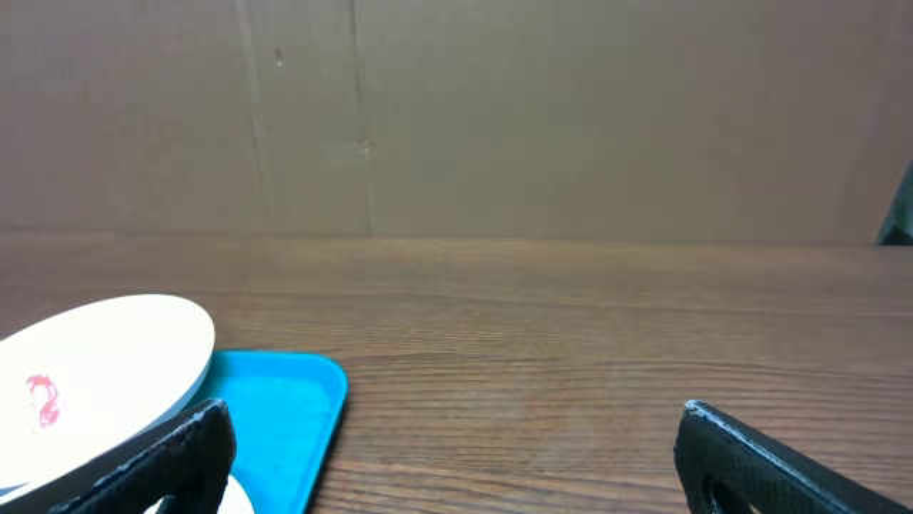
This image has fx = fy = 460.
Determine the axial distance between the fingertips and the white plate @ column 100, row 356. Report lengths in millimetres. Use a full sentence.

For the fingertips to be even with the white plate @ column 100, row 356, the arm must advance 244 mm.

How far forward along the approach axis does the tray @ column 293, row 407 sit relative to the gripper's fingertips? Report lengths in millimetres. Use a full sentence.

The forward distance from the fingertips along the approach axis to the tray @ column 293, row 407 is 198 mm.

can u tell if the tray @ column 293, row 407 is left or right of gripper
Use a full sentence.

To center on the tray @ column 293, row 407, the arm must translate left.

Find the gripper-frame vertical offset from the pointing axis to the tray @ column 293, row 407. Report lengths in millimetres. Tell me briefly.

You'd move 179 mm down.

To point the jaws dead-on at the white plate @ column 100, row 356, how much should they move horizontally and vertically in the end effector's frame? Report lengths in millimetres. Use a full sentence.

The gripper should go 300 mm to the left and 168 mm down.

